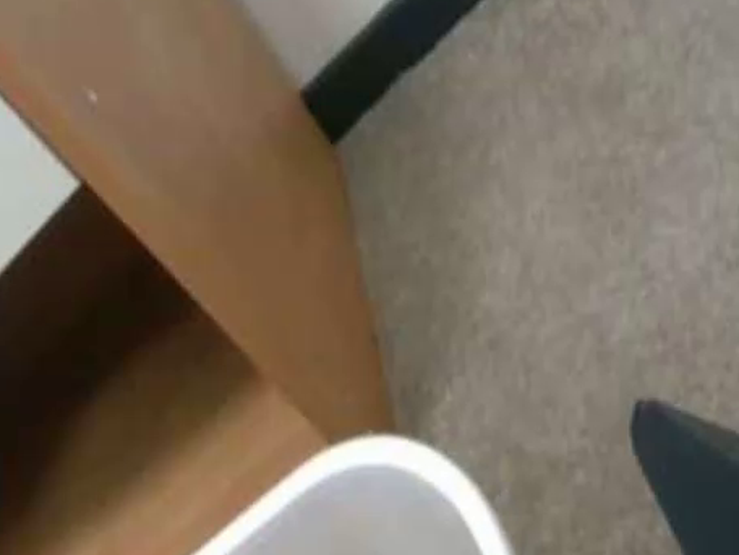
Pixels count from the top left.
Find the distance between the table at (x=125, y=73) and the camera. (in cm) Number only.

42.3

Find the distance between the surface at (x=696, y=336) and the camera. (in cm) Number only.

48.3

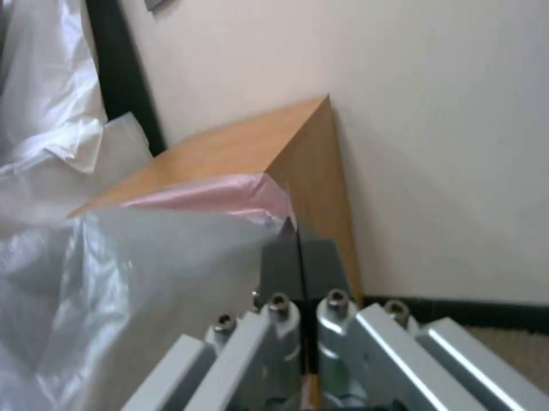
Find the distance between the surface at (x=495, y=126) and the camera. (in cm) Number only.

46.4

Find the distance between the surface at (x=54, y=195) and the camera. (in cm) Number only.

52.8

